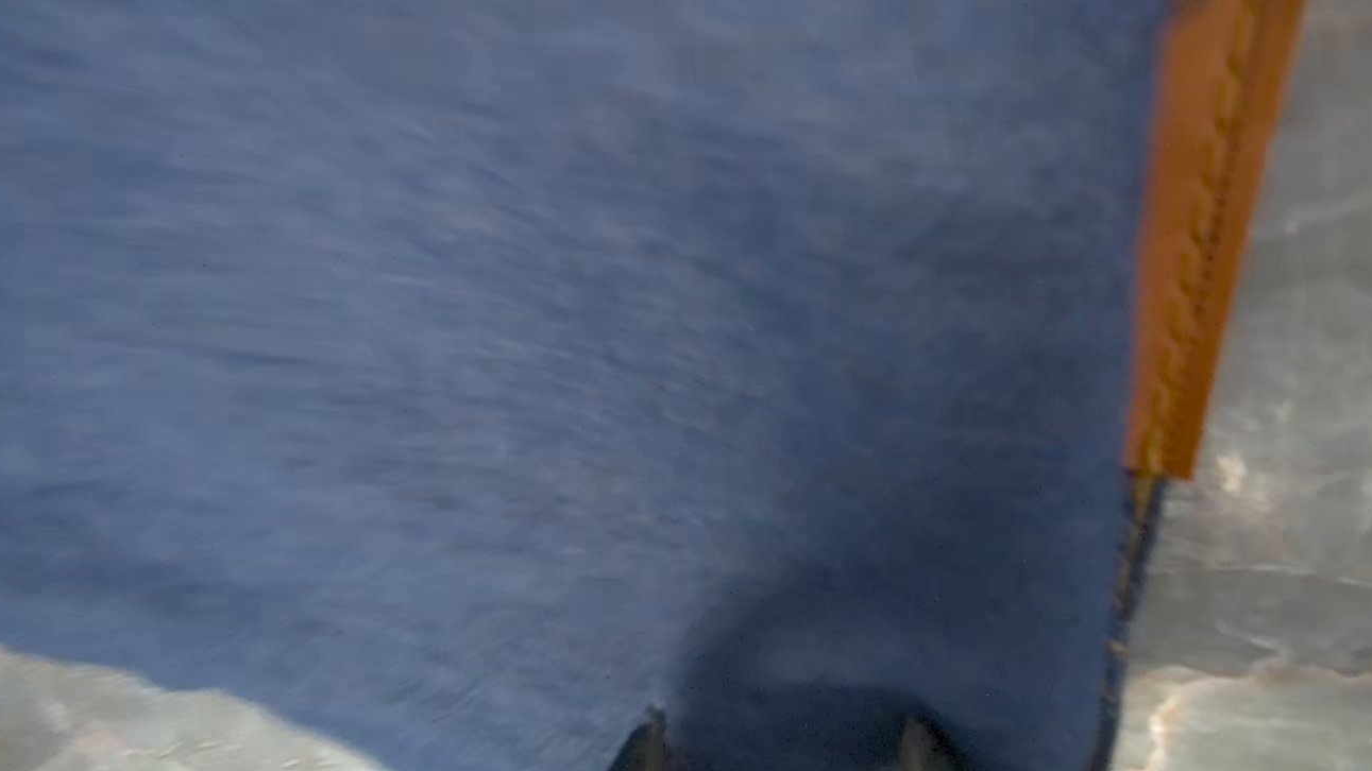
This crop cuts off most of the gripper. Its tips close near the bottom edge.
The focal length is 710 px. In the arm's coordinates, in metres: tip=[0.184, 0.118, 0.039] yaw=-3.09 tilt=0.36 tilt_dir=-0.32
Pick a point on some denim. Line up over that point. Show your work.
Denim: at (181, 29)
Spot straight below the gripper: (827, 620)
Offset right in the picture ≈ -0.067 m
Offset up in the picture ≈ 0.086 m
Picture right, in the arm's axes = (cos(yaw), sin(yaw)) = (cos(-3.09), sin(-3.09)) = (-0.999, -0.052)
Picture up, in the arm's axes = (-sin(yaw), cos(yaw)) = (0.052, -0.999)
Move = offset right · picture right + offset up · picture up = -0.067 · (-0.999, -0.052) + 0.086 · (0.052, -0.999) = (0.071, -0.082) m
Target = tip + move = (0.184, 0.118) + (0.071, -0.082) = (0.255, 0.036) m
Distance to move = √(0.071² + (-0.082)²) = 0.108 m
Lined up to begin with (within 0.02 m)? 0.108 ≥ 0.02, so no
